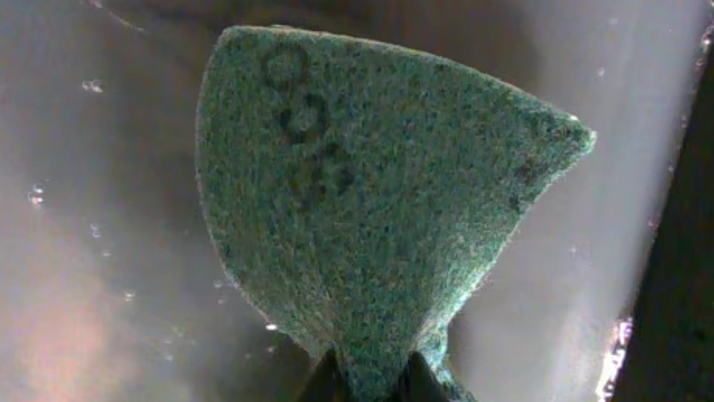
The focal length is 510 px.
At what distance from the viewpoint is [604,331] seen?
0.13 meters

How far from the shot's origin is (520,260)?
120 mm

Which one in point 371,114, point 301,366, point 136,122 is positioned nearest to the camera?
point 371,114

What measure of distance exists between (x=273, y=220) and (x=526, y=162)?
4.3 cm

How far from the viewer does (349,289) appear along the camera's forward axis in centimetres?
8.3

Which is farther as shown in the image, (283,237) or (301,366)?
(301,366)

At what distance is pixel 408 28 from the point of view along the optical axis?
0.10 m

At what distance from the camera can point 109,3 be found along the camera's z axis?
0.09m

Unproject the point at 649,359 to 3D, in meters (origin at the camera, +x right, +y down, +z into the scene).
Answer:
(0.072, 0.039, 0.122)

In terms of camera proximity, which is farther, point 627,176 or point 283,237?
point 627,176

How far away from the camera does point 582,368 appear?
5.17 inches

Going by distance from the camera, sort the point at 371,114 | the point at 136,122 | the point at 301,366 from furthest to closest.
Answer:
1. the point at 301,366
2. the point at 136,122
3. the point at 371,114

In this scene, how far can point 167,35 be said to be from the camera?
0.10 m

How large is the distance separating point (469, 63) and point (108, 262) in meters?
0.09

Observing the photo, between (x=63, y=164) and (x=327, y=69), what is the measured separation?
0.193 ft

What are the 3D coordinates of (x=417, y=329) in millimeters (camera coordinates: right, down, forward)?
(10, 21, 84)

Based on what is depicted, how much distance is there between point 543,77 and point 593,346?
7.2cm

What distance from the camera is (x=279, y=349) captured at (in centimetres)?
11.9

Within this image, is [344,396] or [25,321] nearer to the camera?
[344,396]

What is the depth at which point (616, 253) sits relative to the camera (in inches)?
4.82

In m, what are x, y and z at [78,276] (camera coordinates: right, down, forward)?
(-0.059, 0.016, 0.108)

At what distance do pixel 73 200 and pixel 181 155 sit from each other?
0.02 m

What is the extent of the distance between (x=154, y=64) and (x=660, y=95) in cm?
10.9
